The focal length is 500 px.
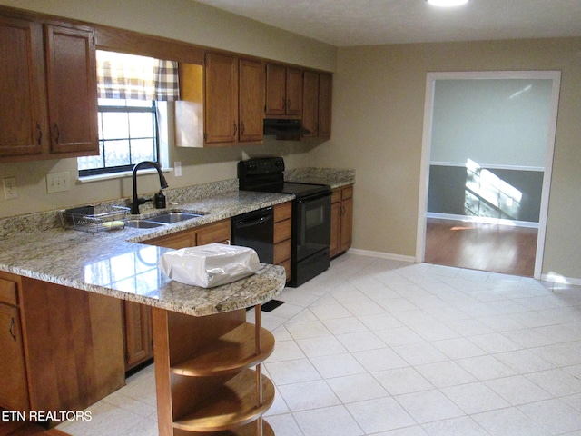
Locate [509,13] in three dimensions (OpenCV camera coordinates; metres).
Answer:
(1.61, -1.50, 3.67)

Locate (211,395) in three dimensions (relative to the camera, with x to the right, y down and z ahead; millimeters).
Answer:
(-320, 723, 2035)

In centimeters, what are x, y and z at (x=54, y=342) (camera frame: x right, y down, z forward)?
(-117, 62, 247)

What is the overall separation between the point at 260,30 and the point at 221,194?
57.1 inches

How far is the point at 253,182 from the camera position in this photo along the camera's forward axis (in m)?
4.86

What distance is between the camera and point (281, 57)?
455 cm

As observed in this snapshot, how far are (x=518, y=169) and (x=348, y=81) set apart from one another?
11.5 ft

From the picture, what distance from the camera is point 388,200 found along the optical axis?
5.62m

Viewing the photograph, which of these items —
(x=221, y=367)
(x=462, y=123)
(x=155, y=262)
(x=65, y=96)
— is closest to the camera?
(x=221, y=367)

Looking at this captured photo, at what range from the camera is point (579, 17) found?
3.77 meters

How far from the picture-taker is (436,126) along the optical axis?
8086mm

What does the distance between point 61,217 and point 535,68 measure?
4.35 metres

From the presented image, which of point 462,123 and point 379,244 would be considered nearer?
point 379,244

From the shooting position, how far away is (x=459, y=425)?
256 centimetres

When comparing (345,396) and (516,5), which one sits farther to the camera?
(516,5)

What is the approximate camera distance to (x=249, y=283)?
1847 mm

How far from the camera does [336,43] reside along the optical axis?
5270 millimetres

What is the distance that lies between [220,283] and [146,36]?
2104 mm

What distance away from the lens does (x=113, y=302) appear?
276cm

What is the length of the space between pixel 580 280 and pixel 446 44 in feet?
8.78

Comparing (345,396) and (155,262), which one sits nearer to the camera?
(155,262)

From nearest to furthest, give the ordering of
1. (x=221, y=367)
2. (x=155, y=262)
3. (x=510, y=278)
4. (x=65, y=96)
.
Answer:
1. (x=221, y=367)
2. (x=155, y=262)
3. (x=65, y=96)
4. (x=510, y=278)

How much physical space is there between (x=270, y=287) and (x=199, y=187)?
2.58 meters
